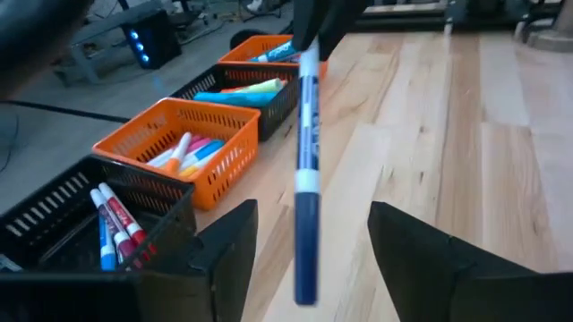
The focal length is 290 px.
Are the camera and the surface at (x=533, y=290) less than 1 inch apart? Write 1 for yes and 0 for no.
0
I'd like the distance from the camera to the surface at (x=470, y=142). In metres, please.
0.299 metres.
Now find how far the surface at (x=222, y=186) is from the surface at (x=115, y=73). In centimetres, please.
379.5 centimetres.
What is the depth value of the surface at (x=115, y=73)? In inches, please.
132.1 inches.
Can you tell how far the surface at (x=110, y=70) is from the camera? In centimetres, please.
346.0 centimetres.
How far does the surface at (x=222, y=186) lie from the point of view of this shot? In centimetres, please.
28.8 centimetres.
